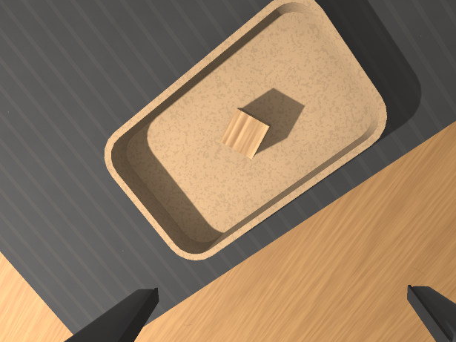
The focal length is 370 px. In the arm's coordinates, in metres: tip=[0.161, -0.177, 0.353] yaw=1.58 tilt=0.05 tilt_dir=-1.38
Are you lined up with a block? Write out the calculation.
Block: pixel (245, 133)
Where the gripper would land: (290, 170)
Offset right in the image ≈ -0.042 m
Offset up in the image ≈ 0.043 m
Image right, in the arm's axes = (cos(yaw), sin(yaw)) = (cos(1.58), sin(1.58)) = (-0.009, 1.000)
Image up, in the arm's axes = (-sin(yaw), cos(yaw)) = (-1.000, -0.009)
Move = offset right × image right + offset up × image up = -0.042 × (-0.009, 1.000) + 0.043 × (-1.000, -0.009) = (-0.043, -0.042) m
Target = tip + move = (0.161, -0.177) + (-0.043, -0.042) = (0.118, -0.219) m
Length of the move = √((-0.043)² + (-0.042)²) = 0.060 m
Lined up (within 0.02 m)? 0.060 ≥ 0.02, so no
